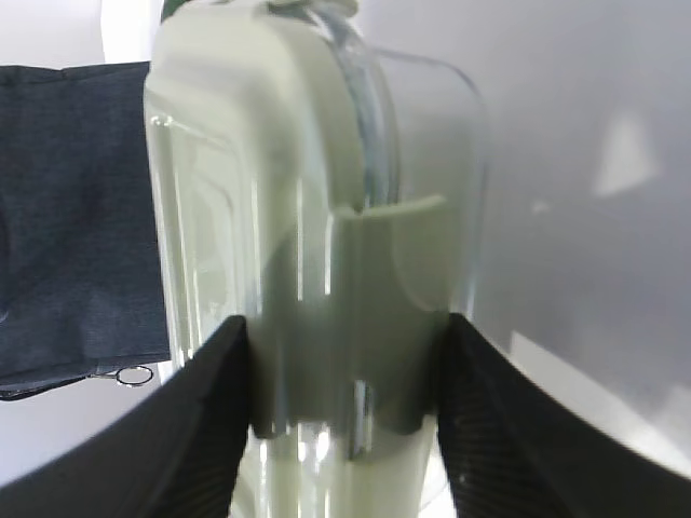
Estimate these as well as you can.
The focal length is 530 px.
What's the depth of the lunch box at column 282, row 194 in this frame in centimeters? Close to 9.1 centimeters.
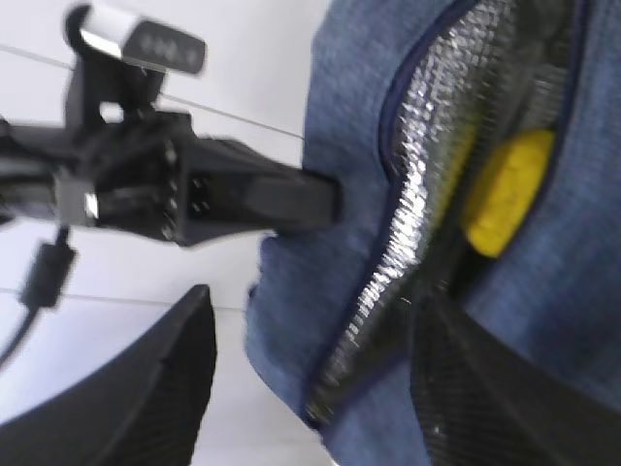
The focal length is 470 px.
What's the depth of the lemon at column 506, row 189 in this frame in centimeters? Close to 20.5 centimeters.
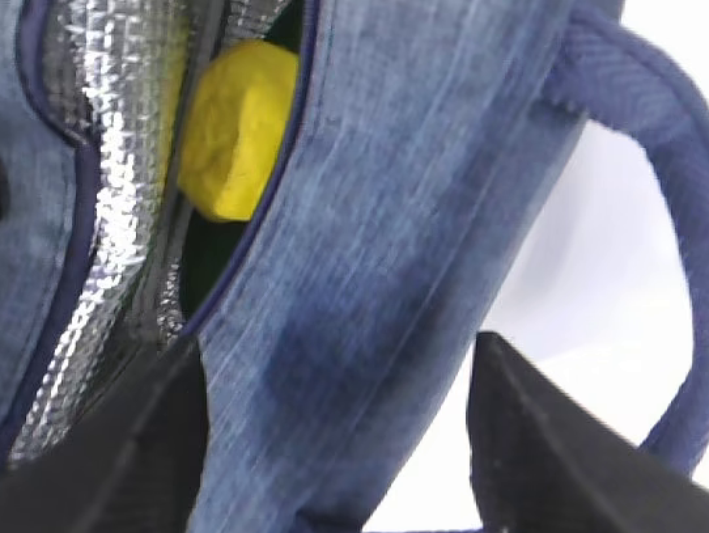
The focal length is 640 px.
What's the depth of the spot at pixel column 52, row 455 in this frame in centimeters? Close to 8.1 centimeters.
